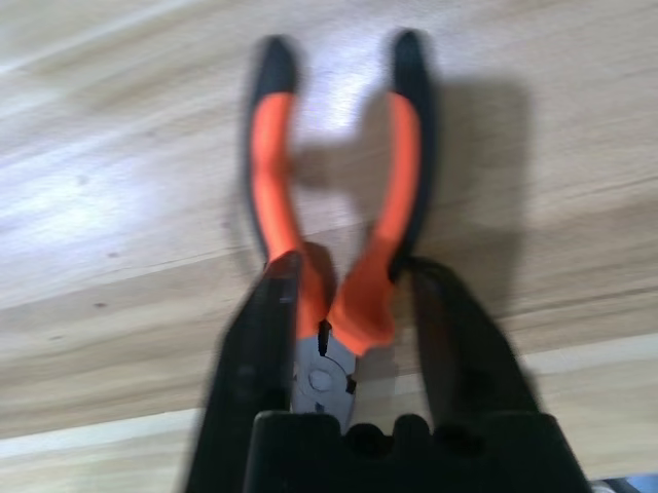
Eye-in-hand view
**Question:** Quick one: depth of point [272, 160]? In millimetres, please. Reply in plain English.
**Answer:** Point [272, 160] sits about 115 mm away.

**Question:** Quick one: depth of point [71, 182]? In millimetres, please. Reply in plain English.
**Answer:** Point [71, 182] sits about 141 mm away.

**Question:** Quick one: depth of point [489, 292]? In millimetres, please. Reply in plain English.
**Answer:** Point [489, 292] sits about 127 mm away.

